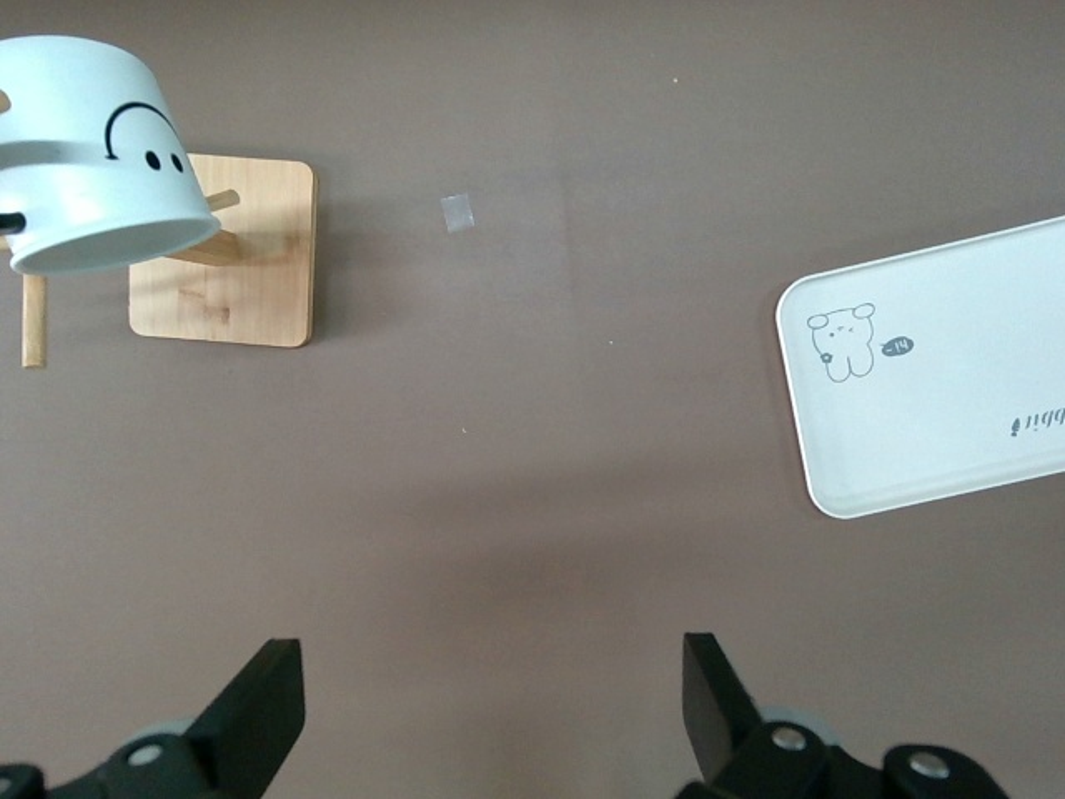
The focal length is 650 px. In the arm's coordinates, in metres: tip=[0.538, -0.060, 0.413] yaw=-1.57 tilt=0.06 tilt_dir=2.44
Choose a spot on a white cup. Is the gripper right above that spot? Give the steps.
White cup: at (97, 178)
Spot straight below the gripper: (544, 413)
Gap right in the picture ~ -0.197 m
Gap up in the picture ~ 0.153 m
Picture right, in the arm's axes = (cos(yaw), sin(yaw)) = (cos(-1.57), sin(-1.57)) = (0.001, -1.000)
Picture up, in the arm's axes = (-sin(yaw), cos(yaw)) = (1.000, 0.001)
Move = gap right * picture right + gap up * picture up = -0.197 * (0.001, -1.000) + 0.153 * (1.000, 0.001) = (0.153, 0.197) m
Goal = tip + move = (0.538, -0.060) + (0.153, 0.197) = (0.691, 0.137) m
Distance to move = sqrt(0.153**2 + 0.197**2) = 0.249 m
Lined up (within 0.02 m)? 0.249 >= 0.02, so no
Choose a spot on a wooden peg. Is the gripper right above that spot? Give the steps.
Wooden peg: at (35, 287)
Spot straight below the gripper: (544, 413)
Gap right in the picture ~ -0.267 m
Gap up in the picture ~ 0.107 m
Picture right, in the arm's axes = (cos(yaw), sin(yaw)) = (cos(-1.57), sin(-1.57)) = (0.001, -1.000)
Picture up, in the arm's axes = (-sin(yaw), cos(yaw)) = (1.000, 0.001)
Move = gap right * picture right + gap up * picture up = -0.267 * (0.001, -1.000) + 0.107 * (1.000, 0.001) = (0.107, 0.267) m
Goal = tip + move = (0.538, -0.060) + (0.107, 0.267) = (0.645, 0.207) m
Distance to move = sqrt(0.107**2 + 0.267**2) = 0.288 m
Lined up (within 0.02 m)? 0.288 >= 0.02, so no
